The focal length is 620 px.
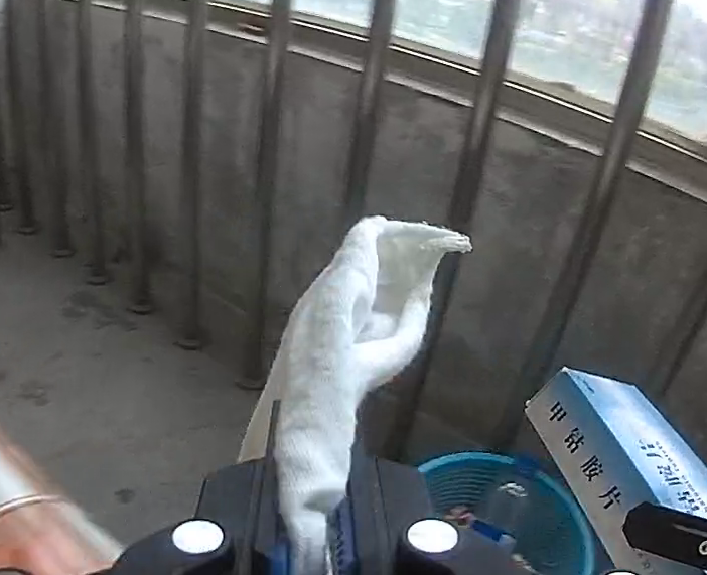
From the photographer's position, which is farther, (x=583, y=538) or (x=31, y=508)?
(x=583, y=538)

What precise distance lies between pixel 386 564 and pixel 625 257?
0.764 meters

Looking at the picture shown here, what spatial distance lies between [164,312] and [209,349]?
14.4 centimetres

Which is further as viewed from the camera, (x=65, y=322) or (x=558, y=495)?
(x=65, y=322)

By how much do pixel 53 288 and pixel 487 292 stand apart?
2.953 ft

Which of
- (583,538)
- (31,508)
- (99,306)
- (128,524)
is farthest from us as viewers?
(99,306)

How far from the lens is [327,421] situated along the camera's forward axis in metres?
0.106

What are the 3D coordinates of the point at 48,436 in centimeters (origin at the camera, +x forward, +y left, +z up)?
(91.2, 49.9, -25.0)

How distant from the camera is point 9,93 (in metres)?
1.197

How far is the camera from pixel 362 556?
81 millimetres

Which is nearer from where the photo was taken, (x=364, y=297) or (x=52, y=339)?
(x=364, y=297)

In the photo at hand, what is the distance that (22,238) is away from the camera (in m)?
1.352

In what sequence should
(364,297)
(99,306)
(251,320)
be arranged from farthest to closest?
1. (99,306)
2. (251,320)
3. (364,297)

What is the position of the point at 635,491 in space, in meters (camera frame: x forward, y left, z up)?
(0.235, -0.121, -0.087)

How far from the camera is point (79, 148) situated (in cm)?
110.5

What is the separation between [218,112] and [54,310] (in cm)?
54.9

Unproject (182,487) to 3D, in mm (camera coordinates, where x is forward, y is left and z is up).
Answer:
(888, 258, -309)

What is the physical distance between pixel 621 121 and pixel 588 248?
0.147m

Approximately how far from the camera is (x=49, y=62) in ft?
3.579

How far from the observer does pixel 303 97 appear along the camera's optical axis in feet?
2.965

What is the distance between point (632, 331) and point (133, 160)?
2.847 ft

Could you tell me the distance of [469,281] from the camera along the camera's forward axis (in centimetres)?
90.4

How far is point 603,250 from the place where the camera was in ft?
2.516
